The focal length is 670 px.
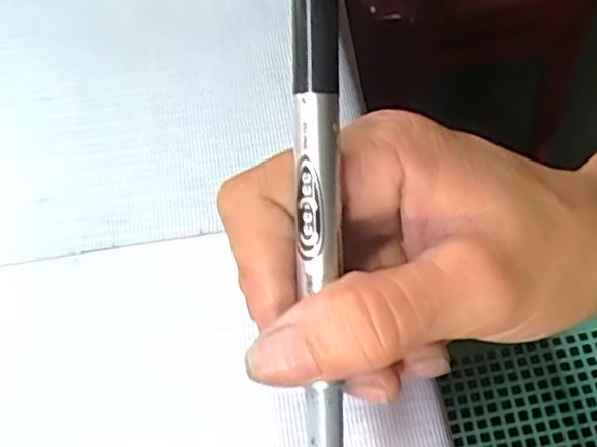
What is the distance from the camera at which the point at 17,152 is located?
251mm

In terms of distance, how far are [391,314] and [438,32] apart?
70.2 centimetres

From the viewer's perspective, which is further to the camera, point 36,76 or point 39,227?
point 36,76

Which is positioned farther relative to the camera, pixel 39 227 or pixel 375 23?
pixel 375 23

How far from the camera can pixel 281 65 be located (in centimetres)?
26.8

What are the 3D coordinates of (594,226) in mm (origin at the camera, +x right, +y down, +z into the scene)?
(74, 1, 162)

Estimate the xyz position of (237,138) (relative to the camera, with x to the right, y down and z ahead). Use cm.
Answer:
(-2.1, -3.0, 24.9)

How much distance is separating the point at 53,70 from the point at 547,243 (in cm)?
20.2

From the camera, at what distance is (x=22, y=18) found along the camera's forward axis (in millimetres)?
290

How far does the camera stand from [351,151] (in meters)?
0.159

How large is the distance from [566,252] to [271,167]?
0.237 feet

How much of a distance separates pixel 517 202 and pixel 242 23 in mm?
162

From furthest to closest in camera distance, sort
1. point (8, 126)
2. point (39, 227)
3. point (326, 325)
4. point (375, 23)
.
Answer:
1. point (375, 23)
2. point (8, 126)
3. point (39, 227)
4. point (326, 325)

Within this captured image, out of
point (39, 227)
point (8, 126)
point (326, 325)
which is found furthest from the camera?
point (8, 126)

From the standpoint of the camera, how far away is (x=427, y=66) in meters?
0.825

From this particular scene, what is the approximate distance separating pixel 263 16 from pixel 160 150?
0.074 m

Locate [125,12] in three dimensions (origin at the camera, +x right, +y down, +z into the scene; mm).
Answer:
(-68, -84, 287)

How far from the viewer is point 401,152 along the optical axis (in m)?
0.158

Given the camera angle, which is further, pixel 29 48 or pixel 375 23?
pixel 375 23

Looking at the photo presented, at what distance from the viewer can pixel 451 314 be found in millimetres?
142

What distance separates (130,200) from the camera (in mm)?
239

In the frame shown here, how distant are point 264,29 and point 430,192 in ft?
0.476

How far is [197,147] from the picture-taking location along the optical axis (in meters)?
0.248
